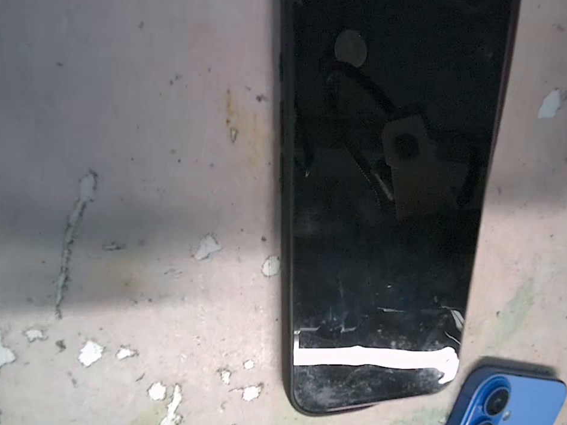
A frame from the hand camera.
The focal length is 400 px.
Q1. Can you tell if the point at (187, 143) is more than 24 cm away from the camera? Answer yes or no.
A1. No

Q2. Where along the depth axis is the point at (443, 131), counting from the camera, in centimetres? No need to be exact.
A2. 14 cm

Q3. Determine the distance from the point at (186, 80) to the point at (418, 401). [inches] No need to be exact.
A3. 6 in

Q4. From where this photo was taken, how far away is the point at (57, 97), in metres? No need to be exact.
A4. 0.11 m

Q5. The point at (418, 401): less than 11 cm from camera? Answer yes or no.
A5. No

